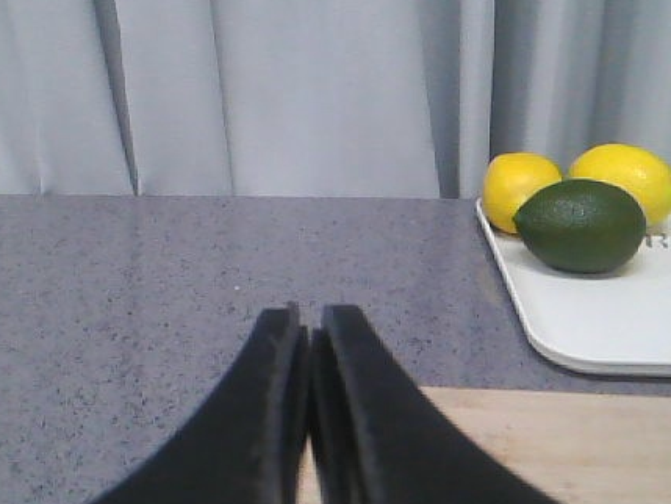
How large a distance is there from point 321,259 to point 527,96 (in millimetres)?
261

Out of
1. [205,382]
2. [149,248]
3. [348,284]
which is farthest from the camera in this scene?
[149,248]

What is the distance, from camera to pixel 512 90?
69.8 cm

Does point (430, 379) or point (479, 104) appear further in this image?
point (479, 104)

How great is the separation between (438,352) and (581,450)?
117 millimetres

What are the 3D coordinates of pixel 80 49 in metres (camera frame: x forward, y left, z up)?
(0.635, 0.217, 0.172)

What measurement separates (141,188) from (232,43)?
159 millimetres

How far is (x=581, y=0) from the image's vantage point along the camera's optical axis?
2.152ft

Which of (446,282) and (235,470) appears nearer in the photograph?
(235,470)

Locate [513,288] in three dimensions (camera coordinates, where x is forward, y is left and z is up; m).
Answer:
(0.510, -0.116, -0.023)

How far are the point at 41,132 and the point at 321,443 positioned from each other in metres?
0.627

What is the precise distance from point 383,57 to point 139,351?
1.091 feet

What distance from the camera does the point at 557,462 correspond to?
35.7 centimetres

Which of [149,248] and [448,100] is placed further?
[448,100]

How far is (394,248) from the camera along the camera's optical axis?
1.976ft

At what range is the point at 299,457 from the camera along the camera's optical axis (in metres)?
0.105

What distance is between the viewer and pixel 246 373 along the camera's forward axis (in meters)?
0.099

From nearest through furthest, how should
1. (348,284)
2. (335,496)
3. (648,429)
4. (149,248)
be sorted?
(335,496) < (648,429) < (348,284) < (149,248)

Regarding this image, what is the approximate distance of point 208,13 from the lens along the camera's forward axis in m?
0.625

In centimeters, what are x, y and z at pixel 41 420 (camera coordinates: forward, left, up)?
(40.2, 15.2, -8.6)

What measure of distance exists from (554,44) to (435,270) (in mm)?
245

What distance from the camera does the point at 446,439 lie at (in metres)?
0.082

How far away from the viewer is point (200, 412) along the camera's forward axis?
0.088 meters
